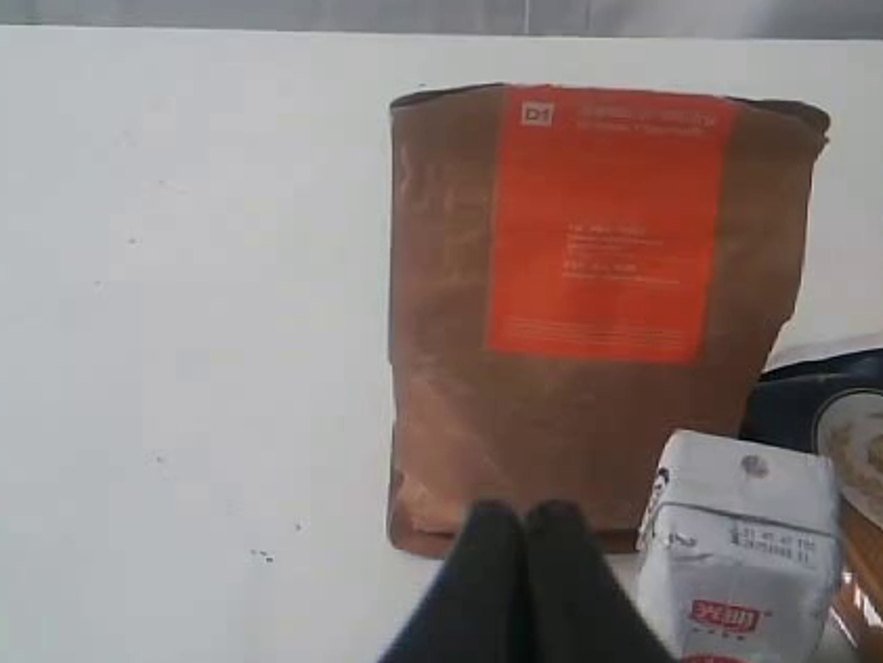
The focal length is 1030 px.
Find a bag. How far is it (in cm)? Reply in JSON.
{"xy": [598, 244], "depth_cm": 30.2}
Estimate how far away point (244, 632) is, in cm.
33.8
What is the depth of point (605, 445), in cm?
33.4
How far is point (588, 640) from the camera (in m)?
0.085
